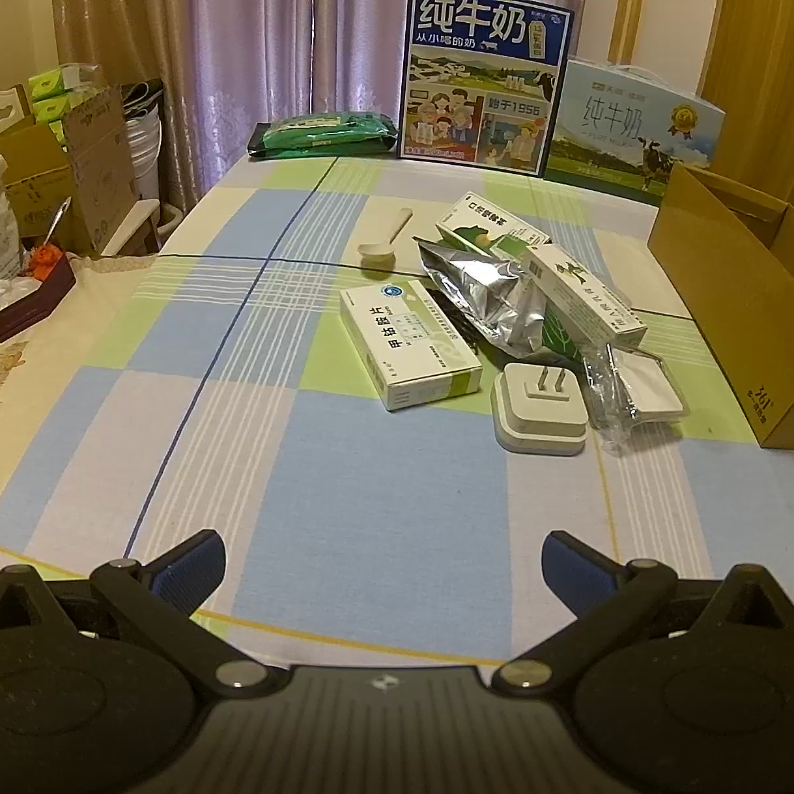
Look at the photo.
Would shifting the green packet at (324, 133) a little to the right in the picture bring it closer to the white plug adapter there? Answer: Yes.
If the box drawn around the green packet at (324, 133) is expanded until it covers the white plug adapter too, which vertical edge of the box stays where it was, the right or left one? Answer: Left.
